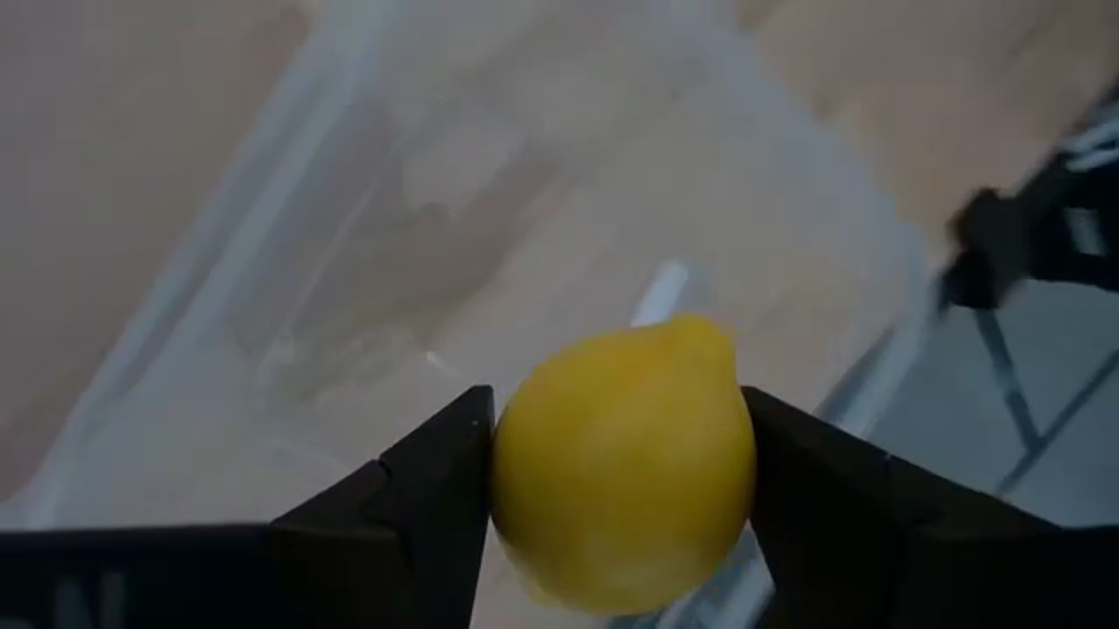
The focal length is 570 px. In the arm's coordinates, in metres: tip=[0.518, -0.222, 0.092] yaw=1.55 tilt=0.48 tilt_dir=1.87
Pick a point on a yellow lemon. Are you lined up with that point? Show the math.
Yellow lemon: pixel (626, 458)
Going straight down, the gripper lands at: (615, 418)
Offset right in the image ≈ -0.012 m
Offset up in the image ≈ 0.004 m
Image right, in the arm's axes = (cos(yaw), sin(yaw)) = (cos(1.55), sin(1.55)) = (0.021, 1.000)
Image up, in the arm's axes = (-sin(yaw), cos(yaw)) = (-1.000, 0.021)
Move = offset right · image right + offset up · image up = -0.012 · (0.021, 1.000) + 0.004 · (-1.000, 0.021) = (-0.004, -0.012) m
Goal = tip + move = (0.518, -0.222) + (-0.004, -0.012) = (0.514, -0.234) m
Length of the move = √((-0.004)² + (-0.012)²) = 0.013 m
Lined up (within 0.02 m)? 0.013 < 0.02, so yes
